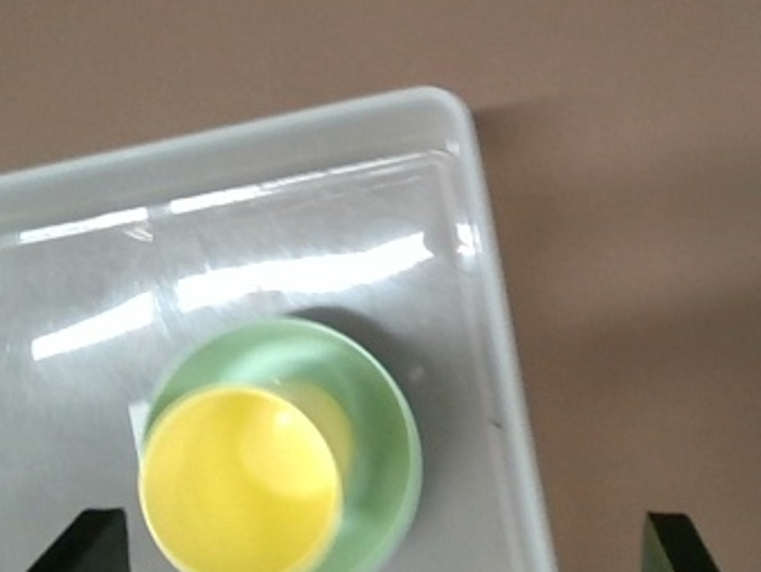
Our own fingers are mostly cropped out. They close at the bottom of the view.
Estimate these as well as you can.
Measured only along the gripper's pointing direction, how far away from the fingertips is the cup at (282, 471)? I need it in inches. Digits only. 7.7
Left or right: where is the cup at (282, 471) relative to the jaws? left
